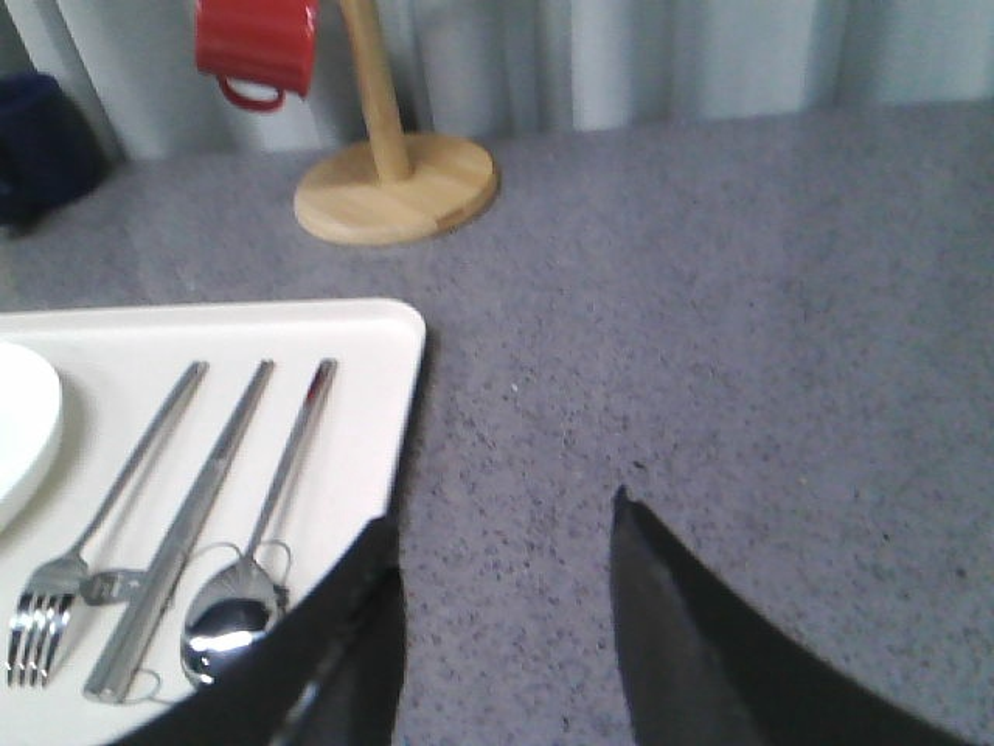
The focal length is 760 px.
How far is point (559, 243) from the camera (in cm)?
49.5
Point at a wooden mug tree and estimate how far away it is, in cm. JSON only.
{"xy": [395, 187], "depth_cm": 55.0}
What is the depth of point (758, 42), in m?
0.57
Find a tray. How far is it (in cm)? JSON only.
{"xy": [118, 358], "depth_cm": 44.1}
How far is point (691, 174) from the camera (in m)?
0.55
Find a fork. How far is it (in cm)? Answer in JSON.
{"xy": [39, 622], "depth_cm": 30.3}
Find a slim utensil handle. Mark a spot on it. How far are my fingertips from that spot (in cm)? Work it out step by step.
Where the fingertips would meet: pixel (511, 565), depth ≈ 11.7 cm
Slim utensil handle: pixel (109, 683), depth ≈ 28.5 cm
Forward = object depth − fingertip depth = 28.5 − 11.7 = 16.8 cm
Right of the fingertips ≈ -14.4 cm
Down from the fingertips ≈ 8.9 cm
Total distance = √(forward² + right² + down²) = √(16.8² + (-14.4)² + 8.9²) = 23.8 cm
